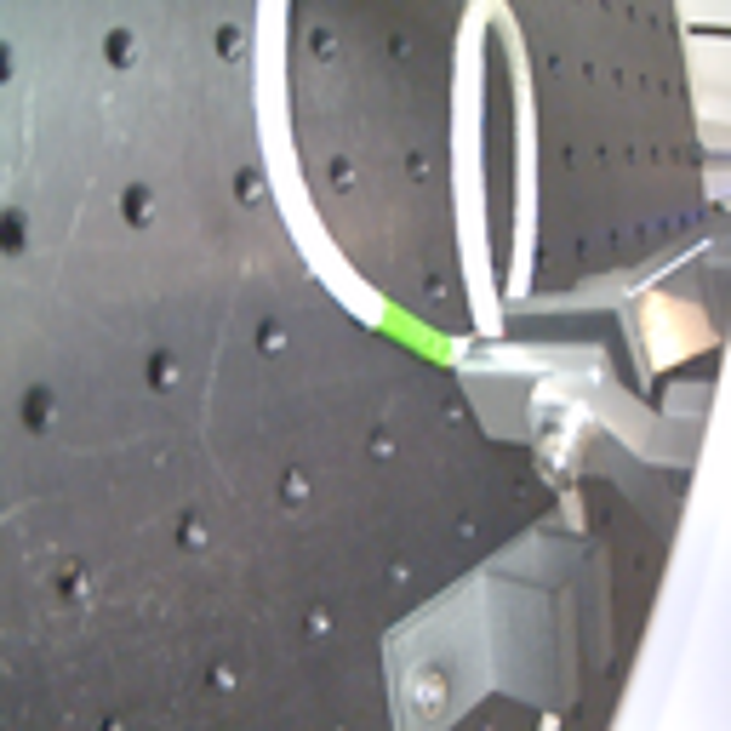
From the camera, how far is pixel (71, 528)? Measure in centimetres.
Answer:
About 10.2 centimetres.
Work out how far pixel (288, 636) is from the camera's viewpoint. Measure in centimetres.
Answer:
About 12.9 centimetres.
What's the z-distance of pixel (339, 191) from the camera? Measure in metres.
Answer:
About 0.141 metres.
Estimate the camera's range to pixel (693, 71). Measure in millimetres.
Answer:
About 377 millimetres.
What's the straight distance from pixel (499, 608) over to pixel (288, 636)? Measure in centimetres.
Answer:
About 6.2 centimetres.
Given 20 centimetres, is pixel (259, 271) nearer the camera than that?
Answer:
Yes.
